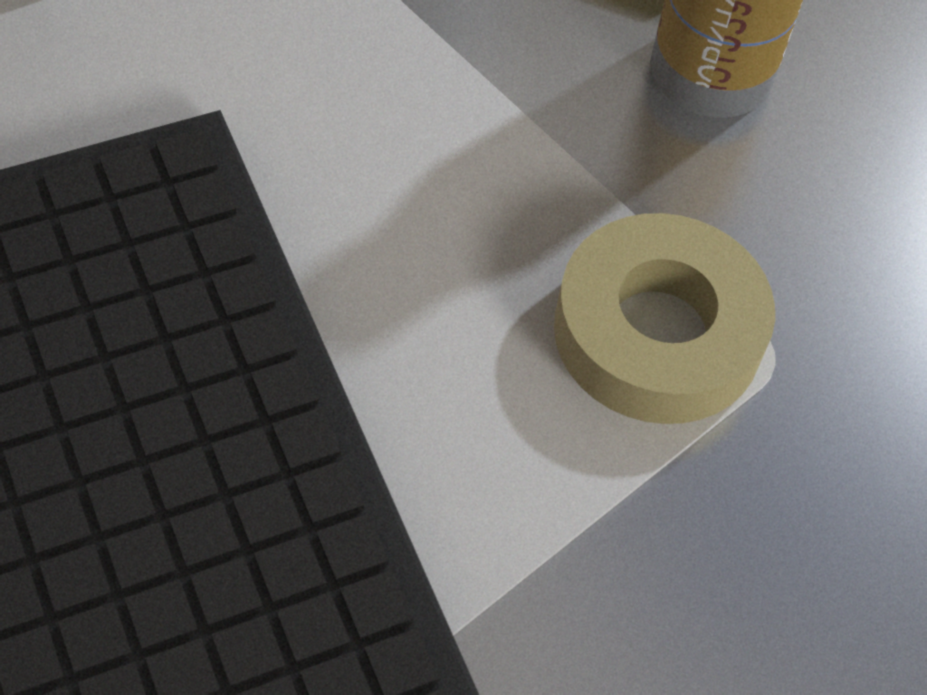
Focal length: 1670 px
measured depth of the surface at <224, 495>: 48.9 cm
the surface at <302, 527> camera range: 48.3 cm
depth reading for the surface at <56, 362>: 50.5 cm
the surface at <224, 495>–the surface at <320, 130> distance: 15.1 cm
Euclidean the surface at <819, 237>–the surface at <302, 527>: 21.3 cm
